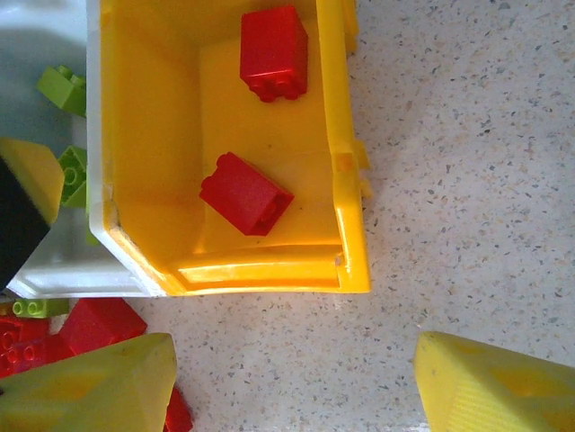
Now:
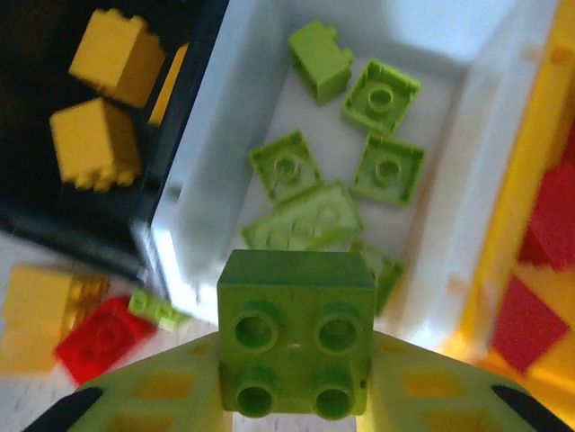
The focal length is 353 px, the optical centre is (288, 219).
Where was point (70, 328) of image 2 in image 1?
out of view
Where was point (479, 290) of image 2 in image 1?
[105, 189]
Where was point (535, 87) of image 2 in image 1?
[100, 44]
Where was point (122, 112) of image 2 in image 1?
out of view
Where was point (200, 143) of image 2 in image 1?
out of view
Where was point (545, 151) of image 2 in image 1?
[116, 80]
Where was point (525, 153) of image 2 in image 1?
[106, 88]
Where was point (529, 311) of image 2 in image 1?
[224, 195]
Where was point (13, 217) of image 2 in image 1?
out of view
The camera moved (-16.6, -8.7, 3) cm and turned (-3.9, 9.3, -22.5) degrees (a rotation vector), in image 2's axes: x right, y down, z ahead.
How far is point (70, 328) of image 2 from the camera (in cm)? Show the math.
Match in image 1: out of view, so can't triangulate
Estimated depth ≈ 19.8 cm
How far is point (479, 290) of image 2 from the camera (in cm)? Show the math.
Match in image 1: (105, 189)
Lens distortion: small
Corrected for the turn = (105, 189) rotated by (3.9, -9.3, 22.5) degrees = (57, 73)
Disparity in x = 57 - 479 = -422 px
Pixels from centre = 57 - 288 = -231 px
Depth = (focal length · move right - pixels from centre · move ahead) / disparity = (353 · (-16.6) - (-231) · 3) / (-422) = (-5859.8 - (-693)) / (-422) = -5166.8 / (-422) = 12.2 cm
